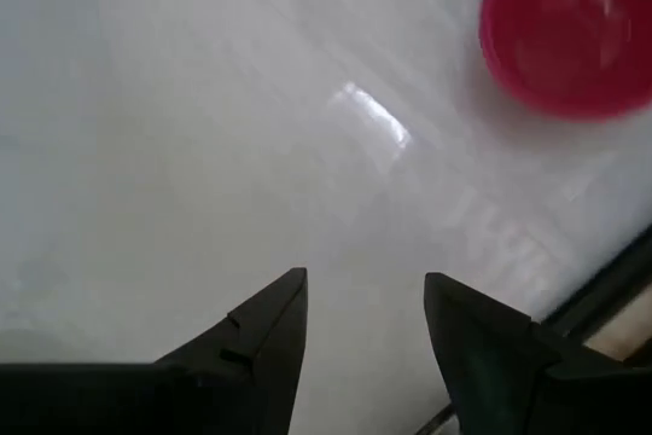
Operator: Relative to my fingertips, how far to the side is the pink bowl located at (589, 54)?
Robot: right: 15.0 cm
Operator: How far ahead, along the approach direction, is the pink bowl located at (589, 54) from the gripper fingers?
Robot: 16.2 cm
Operator: image from the wrist: is it up or down to get on the pink bowl located at (589, 54)
Robot: up
